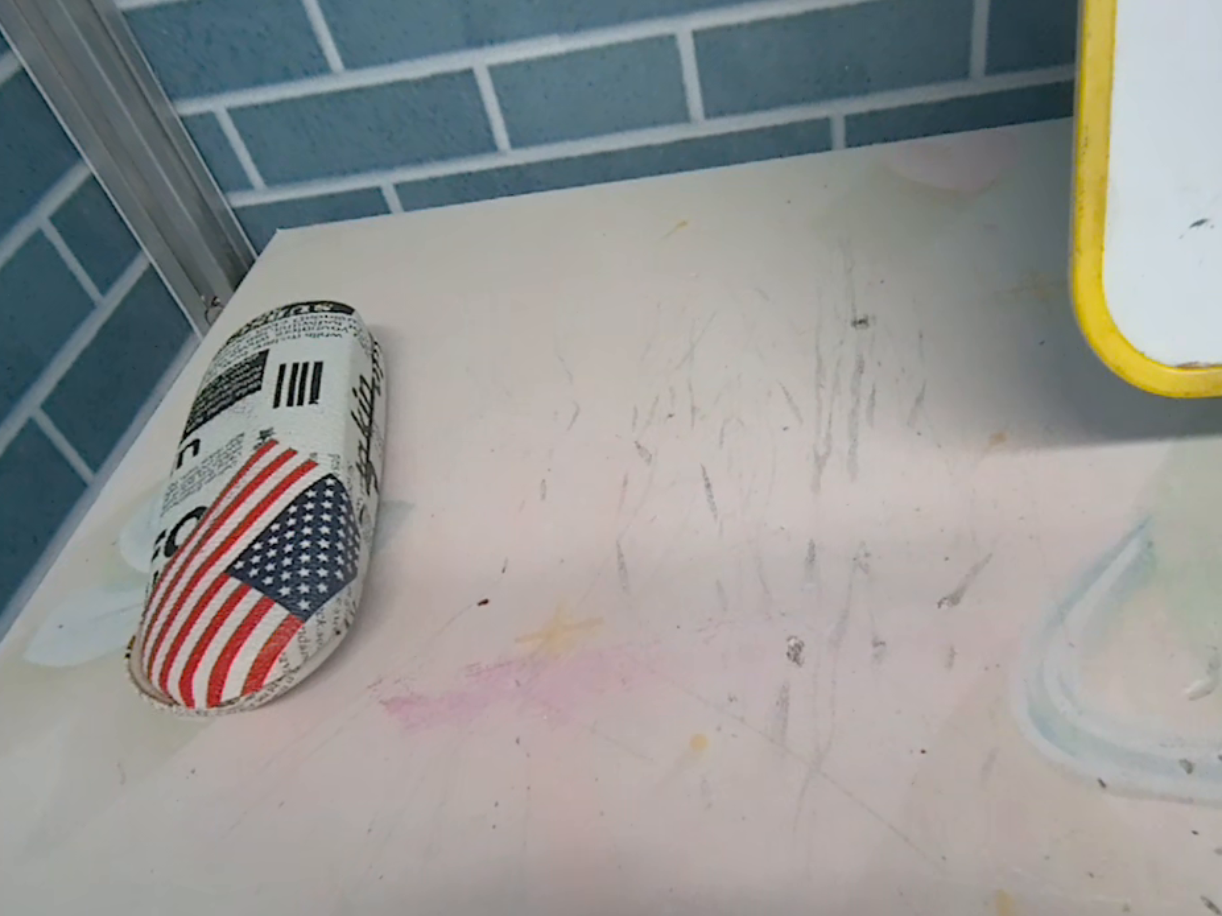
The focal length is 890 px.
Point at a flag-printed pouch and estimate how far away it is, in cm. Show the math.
Pixel: (267, 511)
Edges: (166, 487), (374, 532)
Size in pixels = sqrt((374 - 166)**2 + (532 - 487)**2) = 213 px
Actual size ~ 5.9 cm
Distance = focal length * actual size / size in pixels = 890 * 5.9 / 213 = 24.7 cm
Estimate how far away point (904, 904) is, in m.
0.179
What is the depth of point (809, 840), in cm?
19.0
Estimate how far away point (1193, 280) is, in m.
0.174
